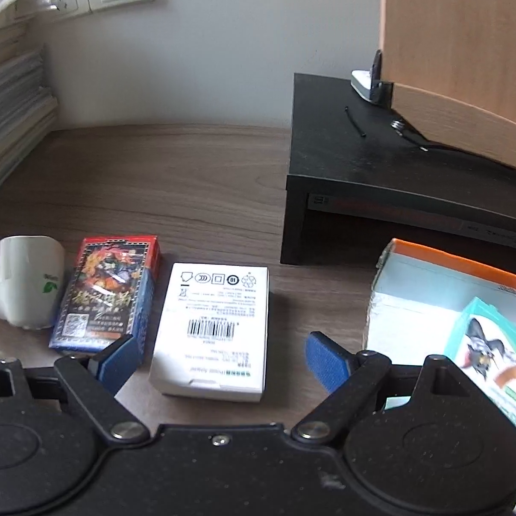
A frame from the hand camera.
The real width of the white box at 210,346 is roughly 5.8 centimetres.
